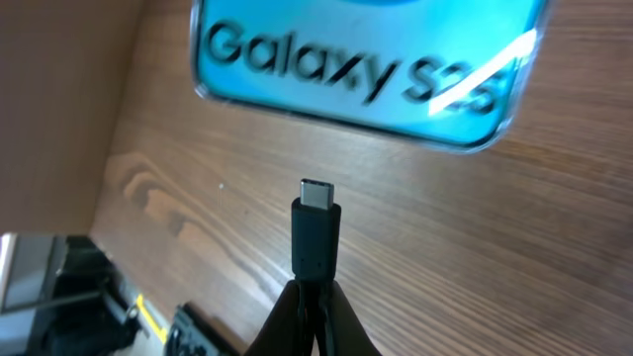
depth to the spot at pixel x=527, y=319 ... 10.3 inches
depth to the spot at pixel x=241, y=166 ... 18.4 inches
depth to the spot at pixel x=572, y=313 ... 9.7 inches
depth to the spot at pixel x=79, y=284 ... 87.0 inches
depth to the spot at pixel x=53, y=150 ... 25.3 inches
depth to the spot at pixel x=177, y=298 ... 20.7 inches
